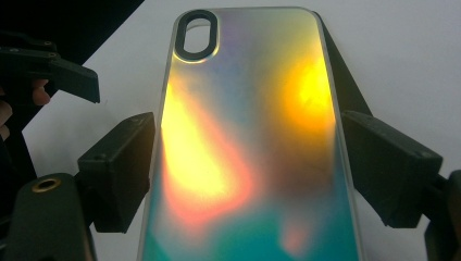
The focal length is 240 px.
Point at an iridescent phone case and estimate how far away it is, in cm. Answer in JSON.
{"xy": [250, 141], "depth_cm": 8.1}
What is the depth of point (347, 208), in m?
0.072
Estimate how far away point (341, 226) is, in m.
0.070
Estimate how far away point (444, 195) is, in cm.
6.2
